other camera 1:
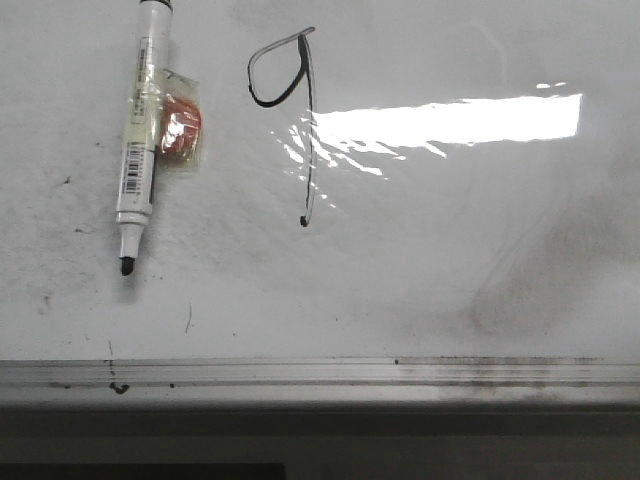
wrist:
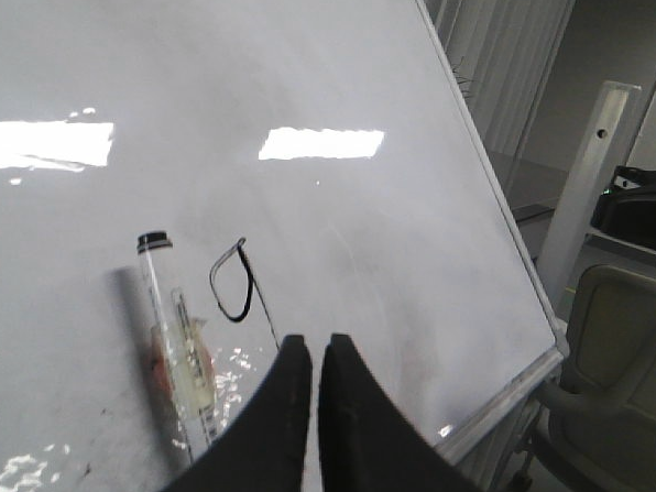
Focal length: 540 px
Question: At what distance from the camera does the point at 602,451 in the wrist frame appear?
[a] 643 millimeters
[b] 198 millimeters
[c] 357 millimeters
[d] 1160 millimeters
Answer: [d]

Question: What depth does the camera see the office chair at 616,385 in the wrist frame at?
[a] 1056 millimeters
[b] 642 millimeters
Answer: [a]

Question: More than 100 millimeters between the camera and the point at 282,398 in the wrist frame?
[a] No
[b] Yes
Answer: [a]

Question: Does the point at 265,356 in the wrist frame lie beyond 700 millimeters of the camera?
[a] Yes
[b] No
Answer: [b]

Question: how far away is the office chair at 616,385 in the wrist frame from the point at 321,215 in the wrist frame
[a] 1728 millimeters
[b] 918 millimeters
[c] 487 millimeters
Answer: [b]

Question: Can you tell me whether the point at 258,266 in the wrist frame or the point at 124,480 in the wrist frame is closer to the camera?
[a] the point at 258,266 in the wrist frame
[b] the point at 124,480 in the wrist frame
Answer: [b]

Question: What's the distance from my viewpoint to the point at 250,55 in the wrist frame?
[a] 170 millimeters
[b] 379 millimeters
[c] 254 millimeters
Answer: [b]

